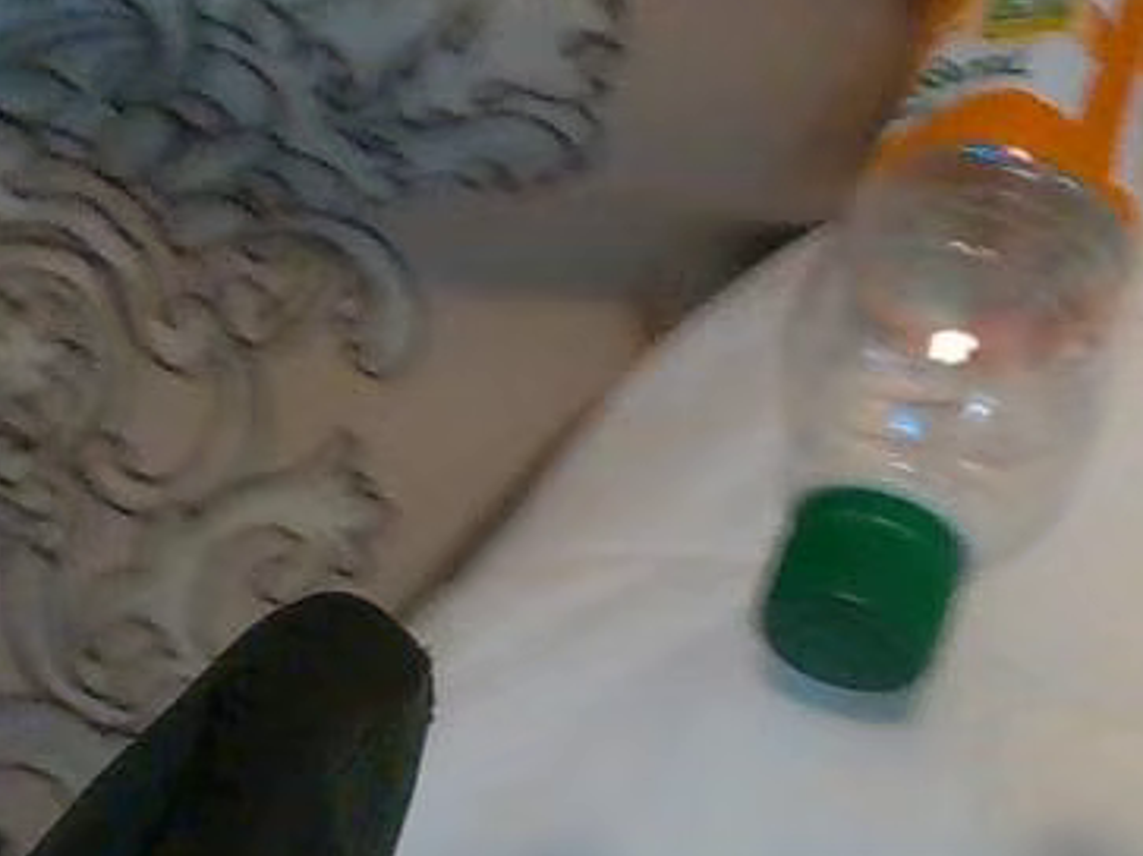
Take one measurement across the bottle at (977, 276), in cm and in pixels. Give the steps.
Actual size ≈ 5.1 cm
Edge pixels: (828, 238), (1111, 312)
Size in pixels = √((1111 − 828)² + (312 − 238)²) = 293 px
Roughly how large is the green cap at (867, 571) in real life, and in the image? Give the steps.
Actual size ≈ 3.1 cm
Edge pixels: (830, 684), (893, 496)
Size in pixels = √((893 − 830)² + (684 − 496)²) = 198 px
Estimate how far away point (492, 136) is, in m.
0.214
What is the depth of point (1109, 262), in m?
0.209
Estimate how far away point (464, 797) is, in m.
0.221
